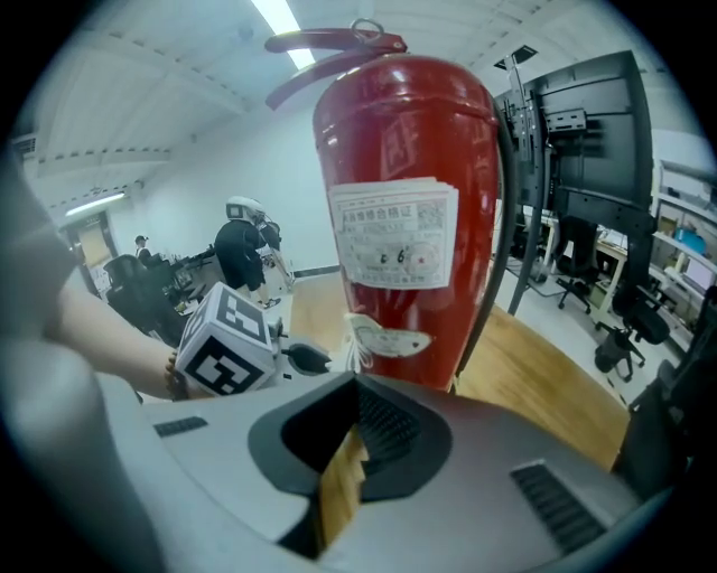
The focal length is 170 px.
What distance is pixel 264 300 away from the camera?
2.018 metres

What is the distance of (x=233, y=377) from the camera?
0.347ft

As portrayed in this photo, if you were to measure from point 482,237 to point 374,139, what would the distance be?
7.5 centimetres

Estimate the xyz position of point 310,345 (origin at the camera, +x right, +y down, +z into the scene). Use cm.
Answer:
(-6.6, 8.6, 22.7)

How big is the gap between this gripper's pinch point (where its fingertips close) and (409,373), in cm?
6.3

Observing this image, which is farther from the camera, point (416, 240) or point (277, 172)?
point (277, 172)

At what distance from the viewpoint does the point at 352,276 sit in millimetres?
109

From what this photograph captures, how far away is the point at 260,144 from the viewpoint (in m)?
1.778

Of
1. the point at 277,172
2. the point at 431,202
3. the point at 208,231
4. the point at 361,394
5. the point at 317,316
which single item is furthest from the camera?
the point at 208,231

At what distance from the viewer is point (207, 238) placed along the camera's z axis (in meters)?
2.357

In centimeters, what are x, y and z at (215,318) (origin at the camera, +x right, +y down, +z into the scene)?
(-10.3, 2.5, 10.0)

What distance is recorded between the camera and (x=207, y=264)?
2.048 m

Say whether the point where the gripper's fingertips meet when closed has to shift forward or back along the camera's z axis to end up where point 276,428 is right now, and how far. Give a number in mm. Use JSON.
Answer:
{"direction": "back", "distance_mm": 58}

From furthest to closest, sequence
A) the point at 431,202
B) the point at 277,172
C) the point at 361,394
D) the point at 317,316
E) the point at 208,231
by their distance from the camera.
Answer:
the point at 208,231 > the point at 277,172 > the point at 317,316 > the point at 361,394 > the point at 431,202

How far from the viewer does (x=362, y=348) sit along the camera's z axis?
0.145m

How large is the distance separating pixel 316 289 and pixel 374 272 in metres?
0.625

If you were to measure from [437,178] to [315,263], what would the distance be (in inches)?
105.03

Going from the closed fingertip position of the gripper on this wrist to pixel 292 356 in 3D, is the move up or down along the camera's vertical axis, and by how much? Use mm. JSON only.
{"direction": "down", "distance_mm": 40}

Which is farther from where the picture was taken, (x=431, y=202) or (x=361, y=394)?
(x=361, y=394)

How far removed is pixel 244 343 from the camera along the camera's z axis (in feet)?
0.363

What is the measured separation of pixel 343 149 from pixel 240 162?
302.9 cm

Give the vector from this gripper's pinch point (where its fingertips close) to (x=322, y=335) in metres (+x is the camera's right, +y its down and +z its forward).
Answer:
(-0.090, 0.086, 0.338)

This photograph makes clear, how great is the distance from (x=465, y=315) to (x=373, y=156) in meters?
0.111

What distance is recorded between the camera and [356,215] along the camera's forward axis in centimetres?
8.4

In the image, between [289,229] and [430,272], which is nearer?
[430,272]

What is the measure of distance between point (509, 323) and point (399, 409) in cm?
47.5

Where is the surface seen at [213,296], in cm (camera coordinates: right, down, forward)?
(-12.2, 1.0, 11.8)
